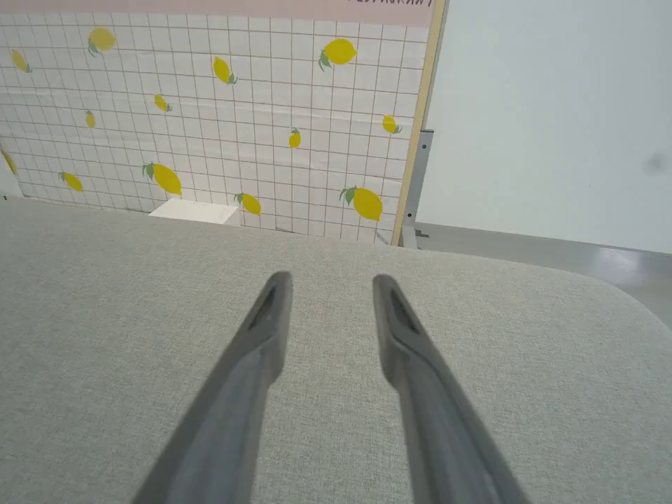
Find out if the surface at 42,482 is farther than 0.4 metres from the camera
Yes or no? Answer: No.
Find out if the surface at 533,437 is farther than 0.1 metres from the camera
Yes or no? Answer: Yes.
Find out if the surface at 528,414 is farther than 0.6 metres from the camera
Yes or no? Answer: No.
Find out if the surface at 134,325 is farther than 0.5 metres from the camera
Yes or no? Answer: No.
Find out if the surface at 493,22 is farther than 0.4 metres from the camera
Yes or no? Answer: Yes.
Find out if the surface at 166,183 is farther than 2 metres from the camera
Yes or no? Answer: No.
